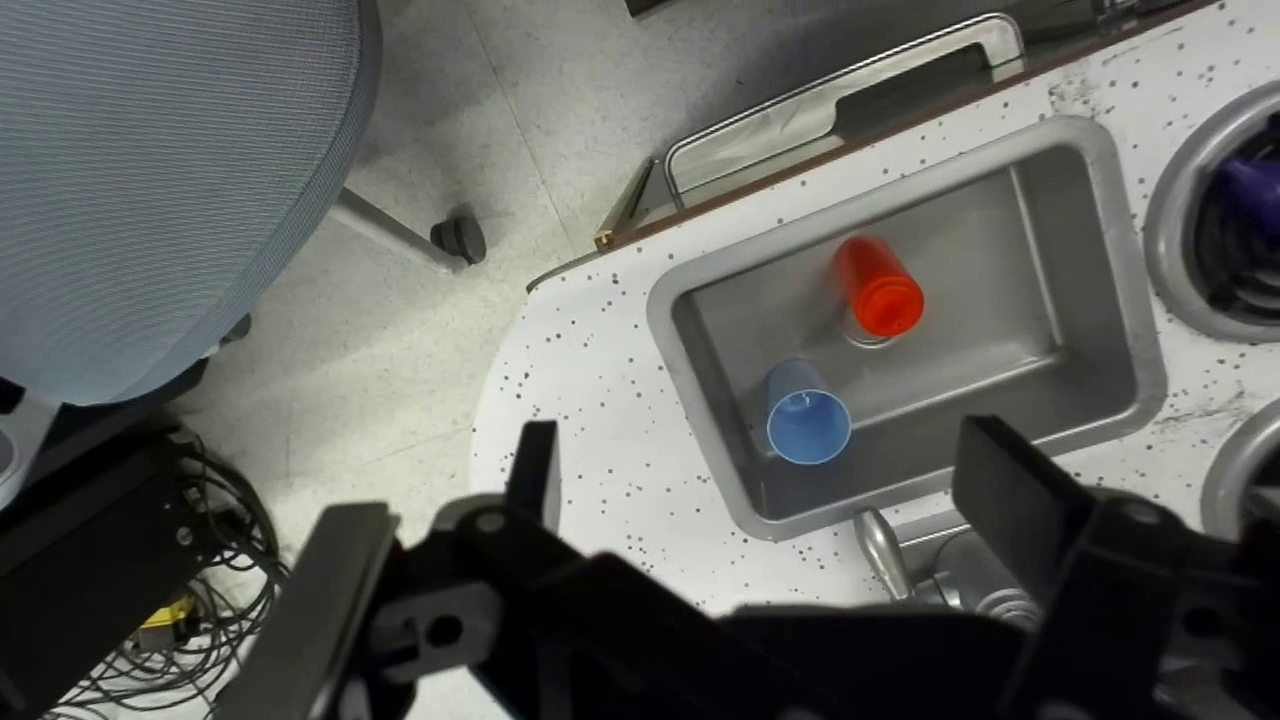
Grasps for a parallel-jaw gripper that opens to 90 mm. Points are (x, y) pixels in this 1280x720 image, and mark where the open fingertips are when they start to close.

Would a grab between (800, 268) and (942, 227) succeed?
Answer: No

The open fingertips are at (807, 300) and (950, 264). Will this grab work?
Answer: Yes

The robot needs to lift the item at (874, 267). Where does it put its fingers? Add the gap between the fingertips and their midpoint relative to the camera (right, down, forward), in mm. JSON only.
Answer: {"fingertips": [[833, 319], [923, 259]], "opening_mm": 57, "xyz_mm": [133, -39, 407]}

